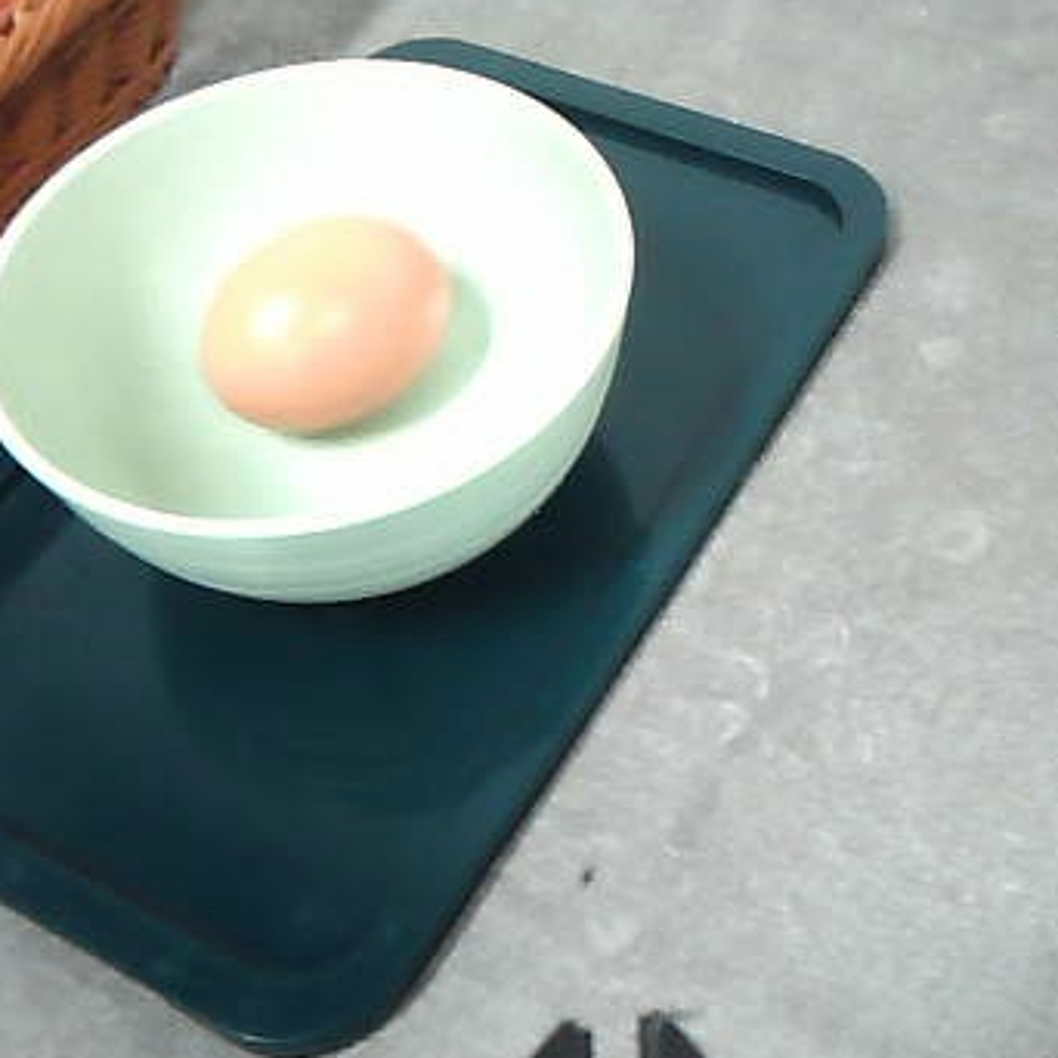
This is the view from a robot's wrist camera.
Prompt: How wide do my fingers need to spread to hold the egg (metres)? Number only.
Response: 0.057

